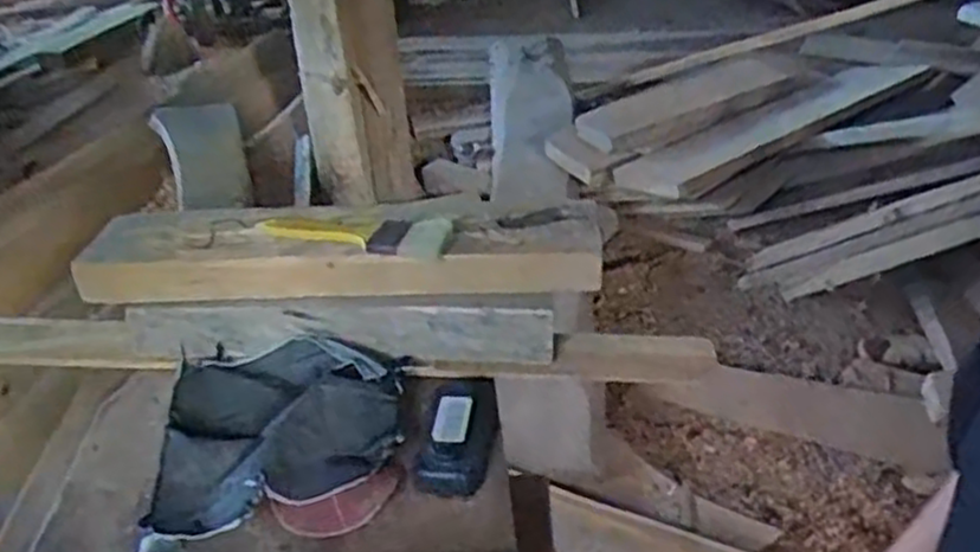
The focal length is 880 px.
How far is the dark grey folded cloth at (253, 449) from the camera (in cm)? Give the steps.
Opposite edges: (163, 440), (402, 440)
True size ~ 18.9 cm
Apparent size = 402 - 163 = 239 px
Distance from the camera = focal length * true size / apparent size = 880 * 18.9 / 239 = 69.6 cm
